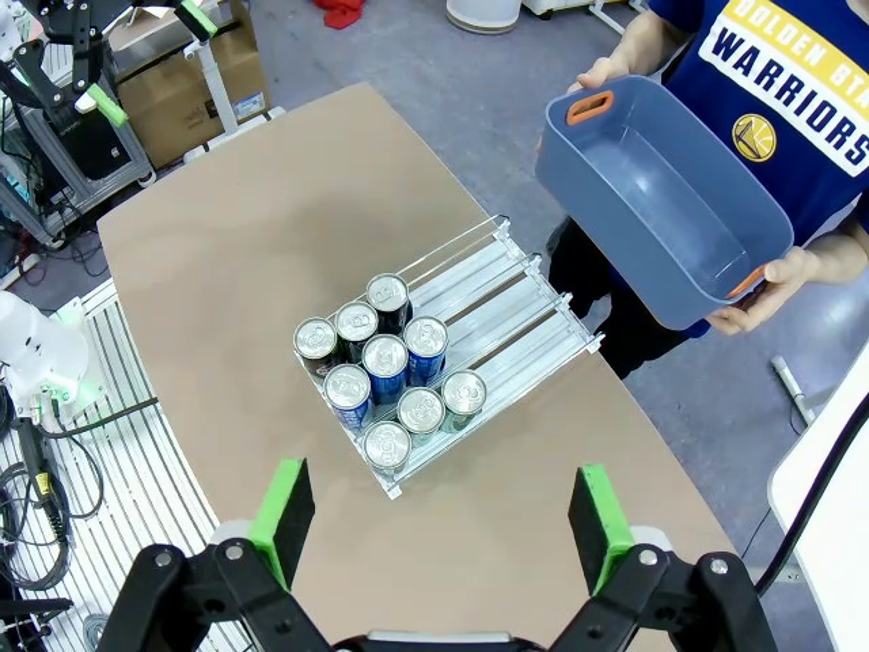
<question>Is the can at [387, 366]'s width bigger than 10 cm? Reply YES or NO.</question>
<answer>NO</answer>
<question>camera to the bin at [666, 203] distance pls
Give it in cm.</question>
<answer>55.0 cm</answer>
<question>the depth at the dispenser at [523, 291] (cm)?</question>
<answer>73.7 cm</answer>
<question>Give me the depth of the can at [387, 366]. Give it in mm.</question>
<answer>540 mm</answer>
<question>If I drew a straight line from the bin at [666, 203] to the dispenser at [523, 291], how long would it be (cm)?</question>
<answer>26.1 cm</answer>
